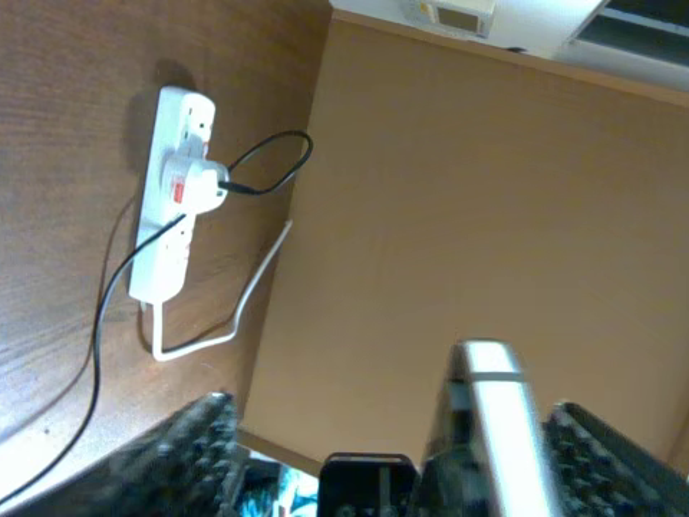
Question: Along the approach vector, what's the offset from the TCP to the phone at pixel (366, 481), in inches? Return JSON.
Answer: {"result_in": 2.6}

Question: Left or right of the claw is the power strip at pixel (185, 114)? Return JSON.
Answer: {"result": "left"}

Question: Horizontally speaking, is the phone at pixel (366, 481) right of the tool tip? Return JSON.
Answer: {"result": false}

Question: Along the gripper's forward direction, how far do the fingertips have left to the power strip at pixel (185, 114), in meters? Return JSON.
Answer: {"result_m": 0.363}

